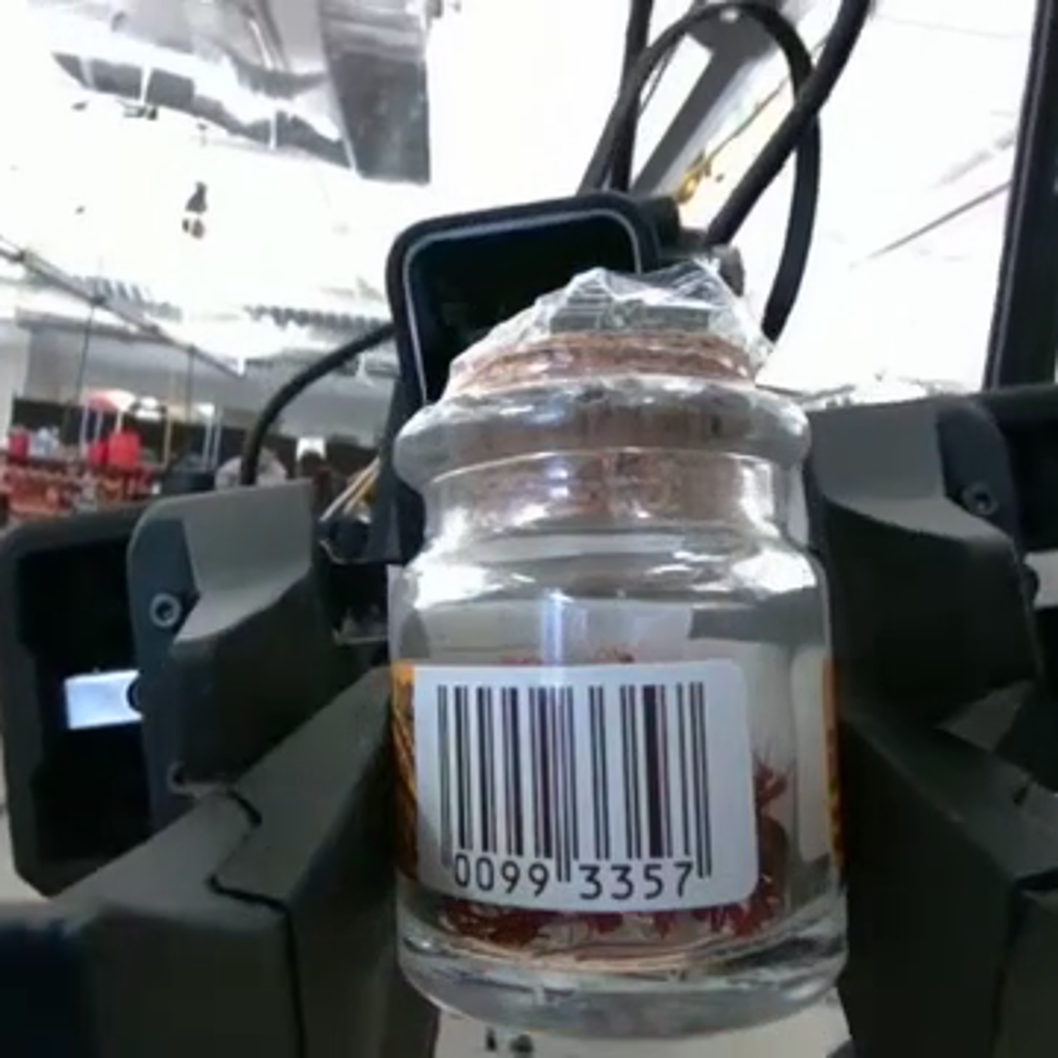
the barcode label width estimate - 0.019 m
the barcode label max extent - 0.028 m
